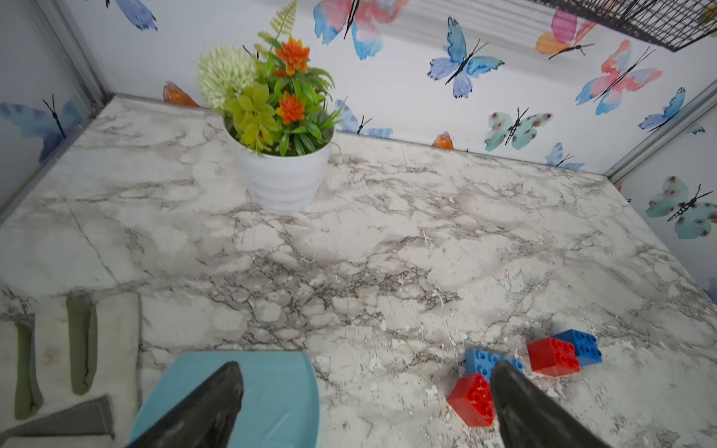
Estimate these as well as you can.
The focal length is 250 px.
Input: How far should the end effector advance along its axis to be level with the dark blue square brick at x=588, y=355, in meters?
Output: 0.151 meters ahead.
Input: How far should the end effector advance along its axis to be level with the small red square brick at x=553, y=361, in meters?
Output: 0.138 meters ahead.
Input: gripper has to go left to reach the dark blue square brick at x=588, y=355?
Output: no
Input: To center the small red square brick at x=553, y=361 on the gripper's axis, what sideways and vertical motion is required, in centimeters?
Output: Go 23.1 centimeters to the right and 18.1 centimeters down.
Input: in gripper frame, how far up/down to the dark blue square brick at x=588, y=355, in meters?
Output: The gripper should go 0.187 meters down.
